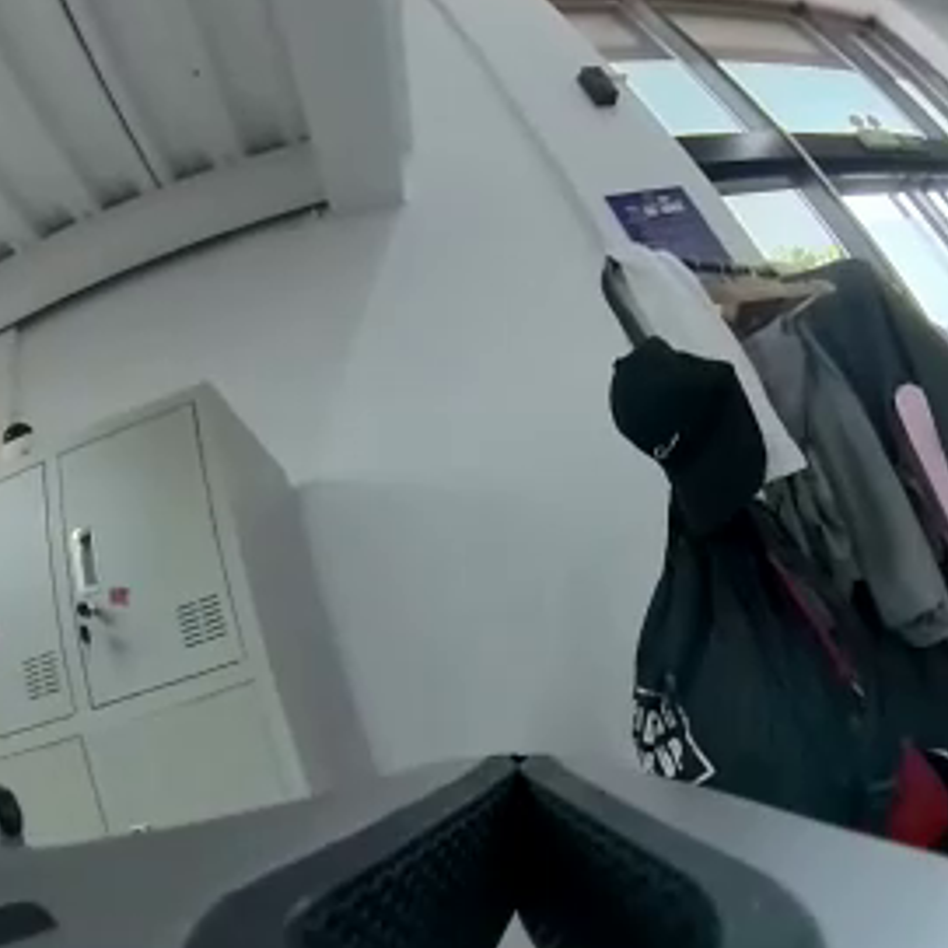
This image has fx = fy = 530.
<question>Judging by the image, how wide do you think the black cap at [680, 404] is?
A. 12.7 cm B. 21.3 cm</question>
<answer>A.</answer>
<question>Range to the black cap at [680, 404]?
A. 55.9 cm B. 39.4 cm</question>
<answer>A.</answer>
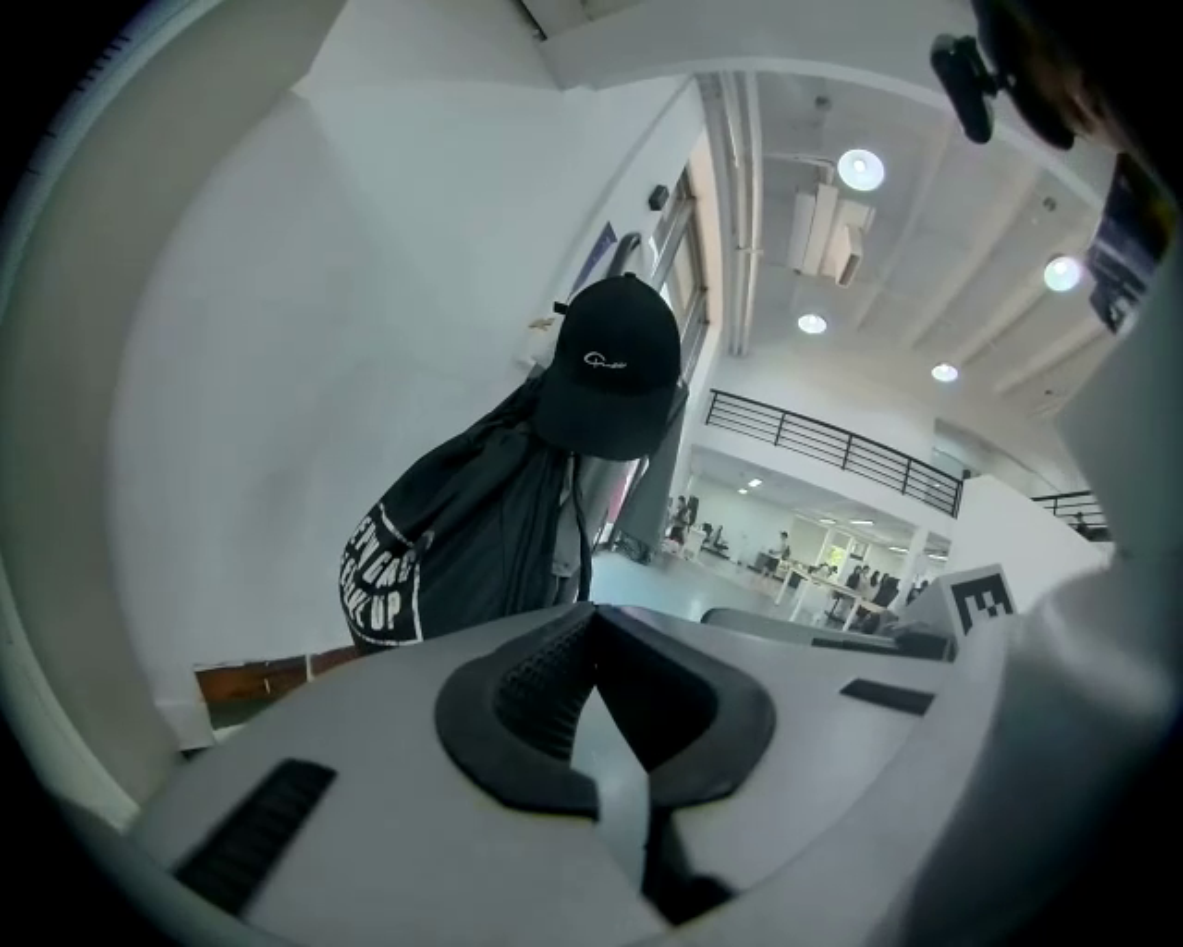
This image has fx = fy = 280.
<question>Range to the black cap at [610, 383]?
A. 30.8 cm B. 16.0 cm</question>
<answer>A.</answer>
